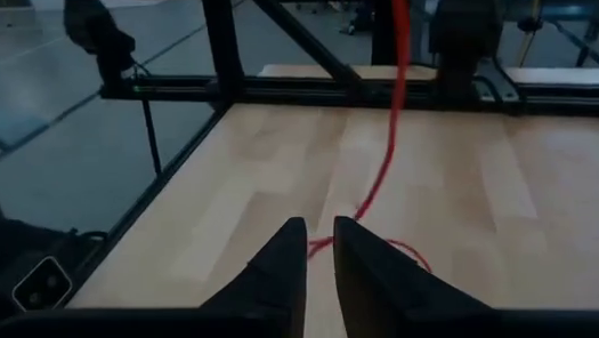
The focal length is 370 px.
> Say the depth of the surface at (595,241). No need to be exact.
~35 centimetres
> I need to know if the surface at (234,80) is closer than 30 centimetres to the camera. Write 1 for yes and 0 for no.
0
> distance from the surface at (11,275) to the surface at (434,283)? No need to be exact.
~34 centimetres
